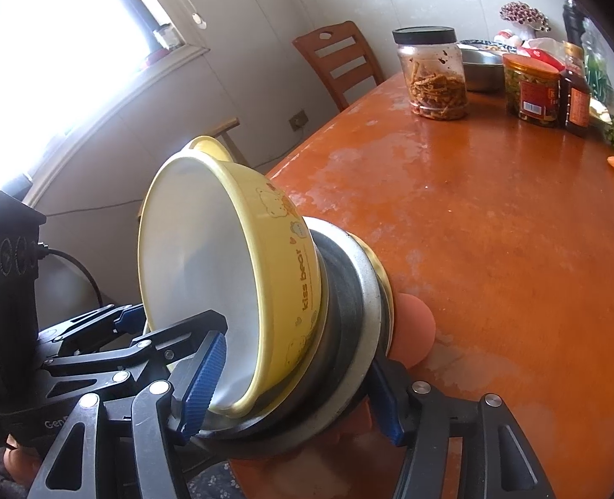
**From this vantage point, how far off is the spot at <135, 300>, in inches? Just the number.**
33.1

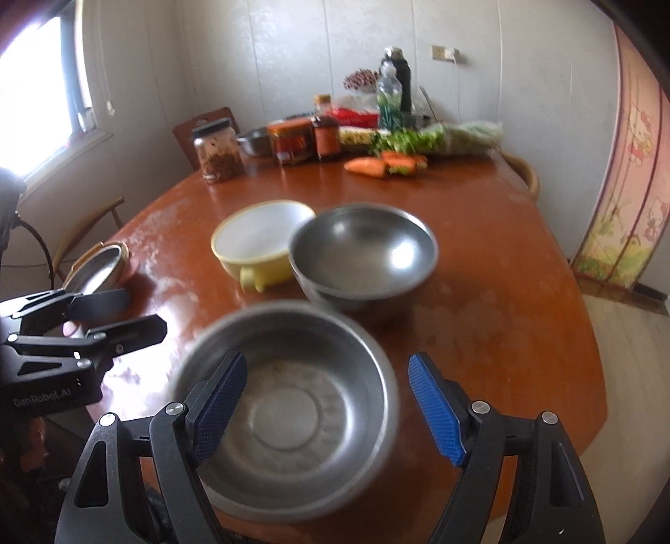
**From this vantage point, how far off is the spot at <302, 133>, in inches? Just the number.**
18.8

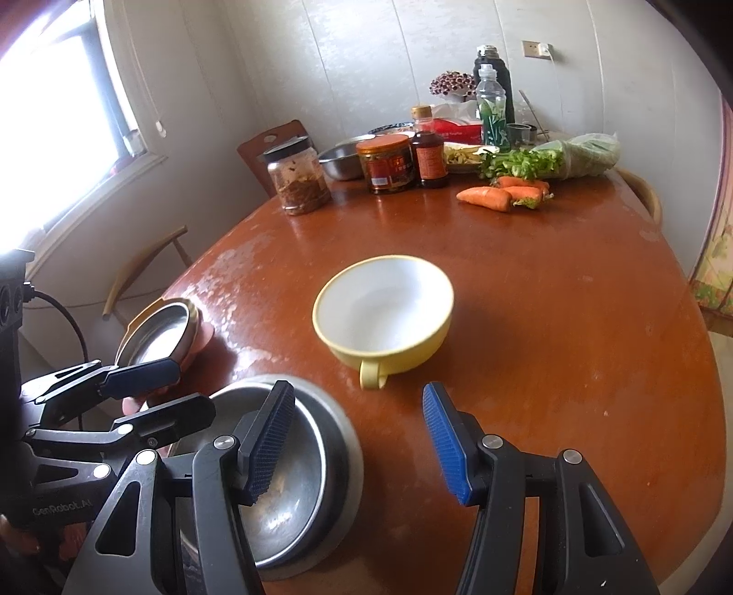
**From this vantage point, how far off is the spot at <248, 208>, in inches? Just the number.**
52.8

